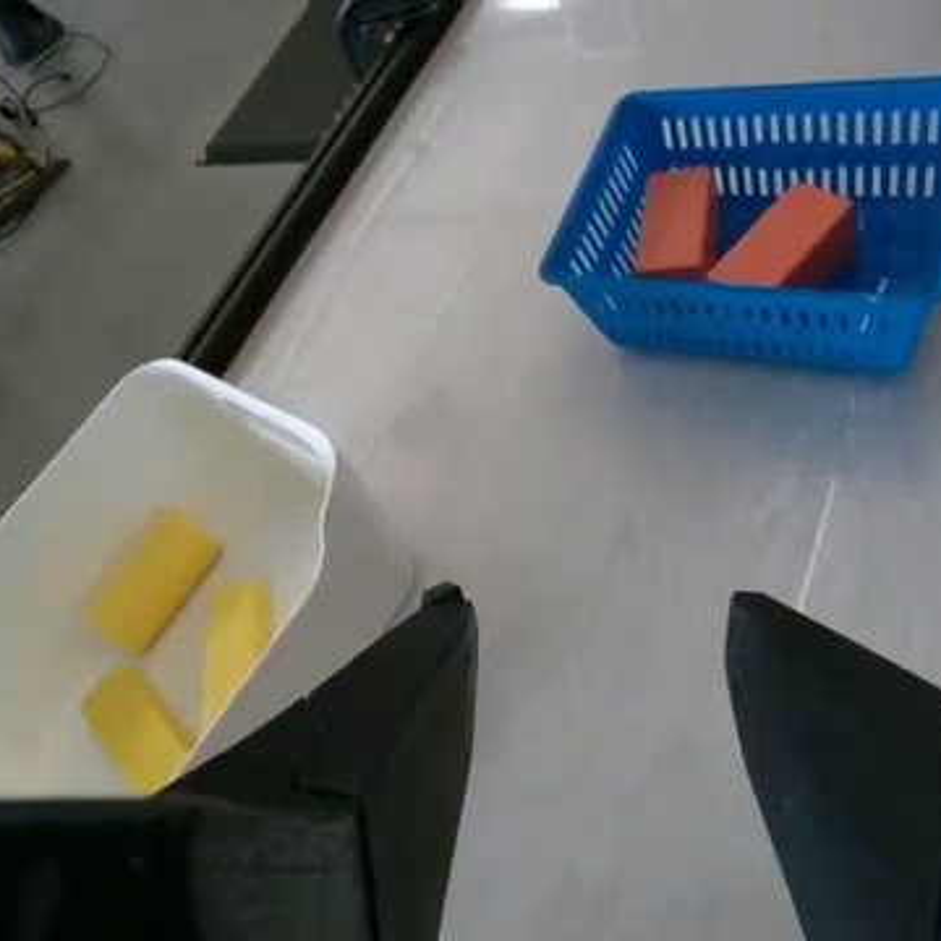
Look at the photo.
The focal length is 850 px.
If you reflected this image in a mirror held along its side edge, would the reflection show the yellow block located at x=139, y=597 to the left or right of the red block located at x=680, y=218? right
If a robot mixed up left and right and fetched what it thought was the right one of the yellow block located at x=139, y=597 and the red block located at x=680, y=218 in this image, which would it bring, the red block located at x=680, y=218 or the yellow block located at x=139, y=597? the yellow block
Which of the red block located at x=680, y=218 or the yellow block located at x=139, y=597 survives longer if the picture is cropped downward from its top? the yellow block
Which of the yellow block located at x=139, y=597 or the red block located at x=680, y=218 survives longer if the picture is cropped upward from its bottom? the red block
